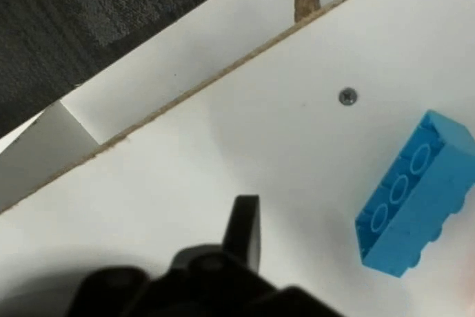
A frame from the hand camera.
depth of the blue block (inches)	7.8
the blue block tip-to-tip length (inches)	2.7
